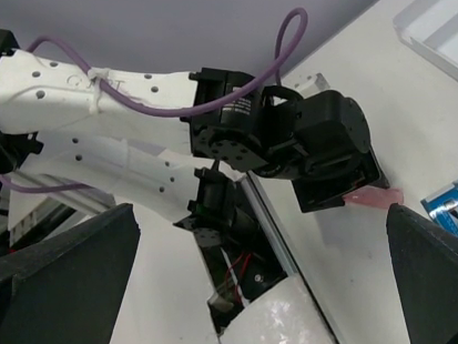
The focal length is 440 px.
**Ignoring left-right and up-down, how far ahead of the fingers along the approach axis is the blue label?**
Looks like 177 millimeters.

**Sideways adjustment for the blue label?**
Probably 192 millimeters to the right.

